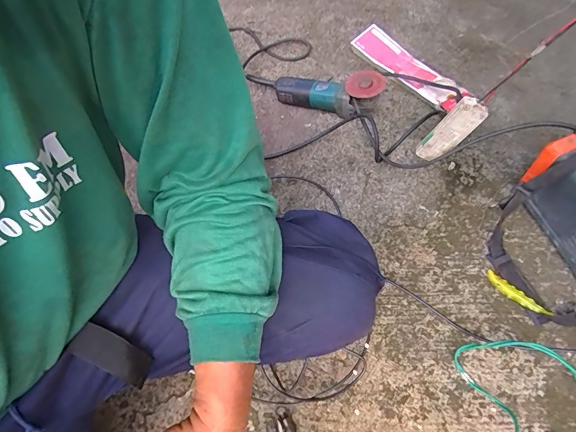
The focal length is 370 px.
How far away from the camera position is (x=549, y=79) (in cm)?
84.8

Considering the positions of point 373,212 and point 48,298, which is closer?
point 48,298

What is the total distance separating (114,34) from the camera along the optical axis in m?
0.208

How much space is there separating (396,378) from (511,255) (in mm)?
309

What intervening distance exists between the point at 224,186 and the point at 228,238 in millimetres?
46

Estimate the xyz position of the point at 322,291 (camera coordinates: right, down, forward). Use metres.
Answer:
(0.036, 0.079, 0.380)

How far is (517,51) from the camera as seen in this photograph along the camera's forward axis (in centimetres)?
91.3

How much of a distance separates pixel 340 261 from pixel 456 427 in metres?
0.383

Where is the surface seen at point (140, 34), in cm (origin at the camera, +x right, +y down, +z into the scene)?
(-8.6, -10.6, 21.3)

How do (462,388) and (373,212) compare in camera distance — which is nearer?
(462,388)

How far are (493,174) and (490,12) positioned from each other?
0.545 meters

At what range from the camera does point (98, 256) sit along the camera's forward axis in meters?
0.327

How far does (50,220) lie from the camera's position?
242mm

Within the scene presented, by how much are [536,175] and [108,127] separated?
646 mm

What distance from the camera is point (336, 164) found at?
82.1 centimetres

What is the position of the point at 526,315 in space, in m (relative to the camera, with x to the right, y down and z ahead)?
(0.402, 0.168, 0.618)

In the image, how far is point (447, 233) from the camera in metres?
0.702

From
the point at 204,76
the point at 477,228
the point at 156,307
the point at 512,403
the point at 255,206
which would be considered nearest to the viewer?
the point at 204,76

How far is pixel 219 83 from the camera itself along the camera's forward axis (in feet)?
0.926

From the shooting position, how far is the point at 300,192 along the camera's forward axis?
31.71 inches

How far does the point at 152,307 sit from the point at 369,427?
0.414m

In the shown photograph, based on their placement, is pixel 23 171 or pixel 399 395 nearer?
pixel 23 171

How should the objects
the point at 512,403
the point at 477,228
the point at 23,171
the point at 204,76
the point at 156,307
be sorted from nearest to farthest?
the point at 23,171 < the point at 204,76 < the point at 156,307 < the point at 512,403 < the point at 477,228
